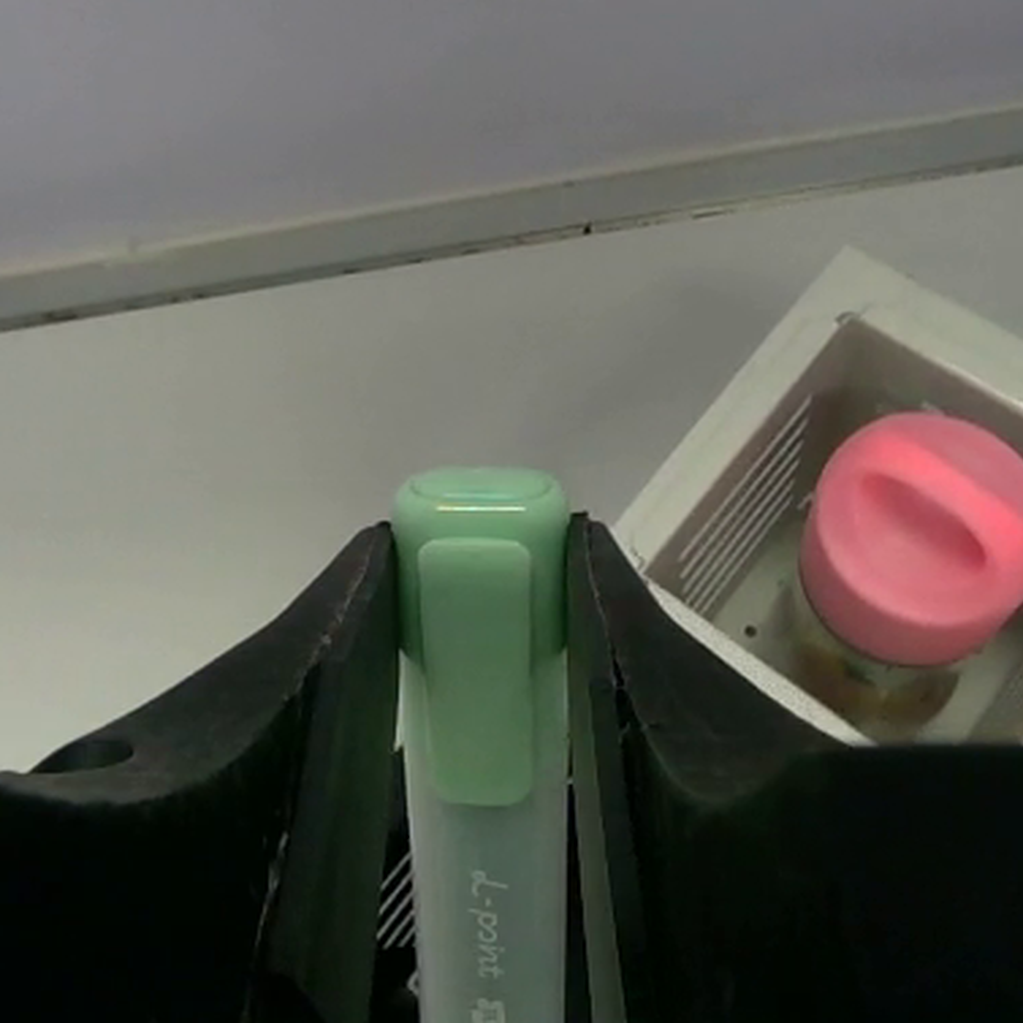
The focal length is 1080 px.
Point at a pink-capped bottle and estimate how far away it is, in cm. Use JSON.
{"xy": [926, 525], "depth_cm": 18.7}
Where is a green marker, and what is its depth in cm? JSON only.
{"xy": [478, 677], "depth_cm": 14.4}
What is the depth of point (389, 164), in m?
0.429
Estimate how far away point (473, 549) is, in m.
0.137
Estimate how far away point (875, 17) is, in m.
0.379
